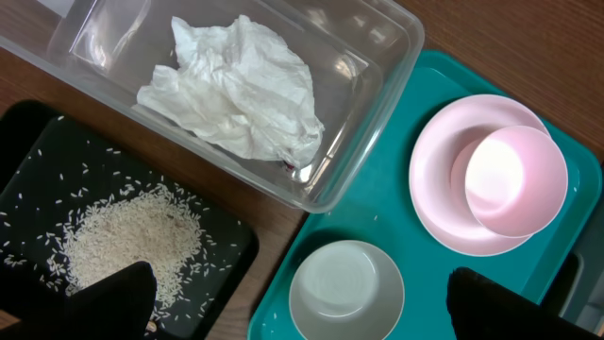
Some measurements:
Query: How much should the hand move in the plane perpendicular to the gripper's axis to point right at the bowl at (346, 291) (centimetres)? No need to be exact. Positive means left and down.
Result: [-5, 21]
